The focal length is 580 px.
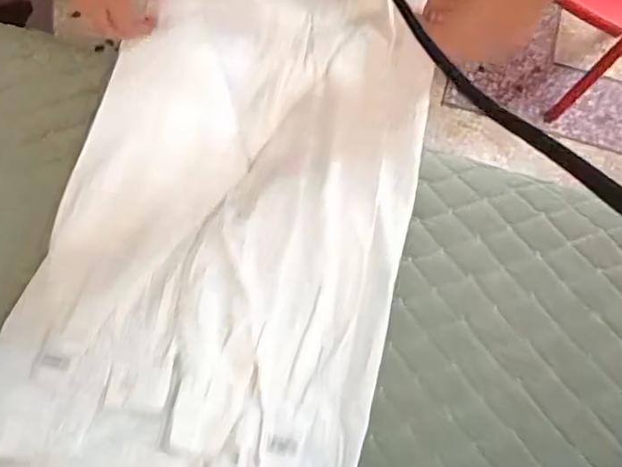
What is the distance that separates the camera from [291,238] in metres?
0.574

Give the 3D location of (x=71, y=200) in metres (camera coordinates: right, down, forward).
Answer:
(-0.241, -0.035, 0.560)

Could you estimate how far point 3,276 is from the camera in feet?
1.865

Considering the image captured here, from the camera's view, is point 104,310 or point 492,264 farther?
point 492,264

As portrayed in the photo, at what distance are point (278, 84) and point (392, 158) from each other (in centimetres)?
14.0

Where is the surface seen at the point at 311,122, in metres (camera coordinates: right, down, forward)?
(-0.002, -0.115, 0.579)

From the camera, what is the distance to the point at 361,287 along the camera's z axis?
57.5cm

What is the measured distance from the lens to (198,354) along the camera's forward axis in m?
0.567

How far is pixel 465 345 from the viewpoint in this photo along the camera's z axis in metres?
0.617

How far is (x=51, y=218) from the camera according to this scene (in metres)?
0.579

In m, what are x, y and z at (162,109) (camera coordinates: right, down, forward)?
(-0.152, -0.128, 0.565)

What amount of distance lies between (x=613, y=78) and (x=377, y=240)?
929mm

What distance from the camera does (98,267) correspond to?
56.8 centimetres

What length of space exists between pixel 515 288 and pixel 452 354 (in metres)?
0.093

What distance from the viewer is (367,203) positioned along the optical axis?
57.3 centimetres

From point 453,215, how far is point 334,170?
155 millimetres

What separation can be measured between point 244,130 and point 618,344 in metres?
0.430

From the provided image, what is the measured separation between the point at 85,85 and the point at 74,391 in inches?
12.64

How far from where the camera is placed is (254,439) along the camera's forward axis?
0.562 m

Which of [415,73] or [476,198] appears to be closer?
[415,73]

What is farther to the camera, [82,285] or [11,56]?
[11,56]
